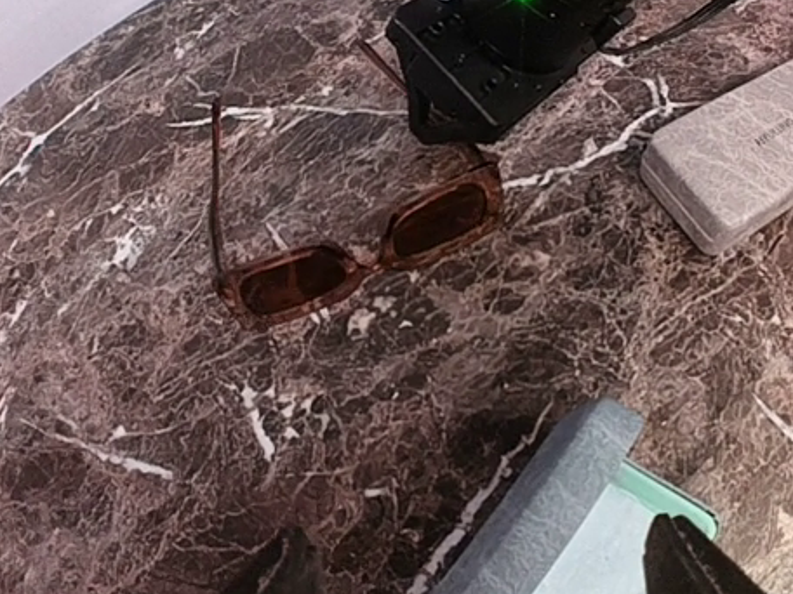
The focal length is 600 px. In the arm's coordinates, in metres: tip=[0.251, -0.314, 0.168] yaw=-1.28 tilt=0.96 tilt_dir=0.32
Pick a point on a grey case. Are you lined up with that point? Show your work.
Grey case: at (748, 155)
Spot straight below the gripper: (496, 557)
Offset right in the picture ≈ 0.131 m
Offset up in the picture ≈ 0.175 m
Picture right, in the arm's axes = (cos(yaw), sin(yaw)) = (cos(-1.28), sin(-1.28)) = (0.287, -0.958)
Picture up, in the arm's axes = (-sin(yaw), cos(yaw)) = (0.958, 0.287)
Move = offset right · picture right + offset up · picture up = 0.131 · (0.287, -0.958) + 0.175 · (0.958, 0.287) = (0.205, -0.075) m
New position = tip + move = (0.251, -0.314) + (0.205, -0.075) = (0.456, -0.389) m
Distance to move = √(0.205² + (-0.075)²) = 0.218 m
Lined up (within 0.02 m)? 0.218 ≥ 0.02, so no
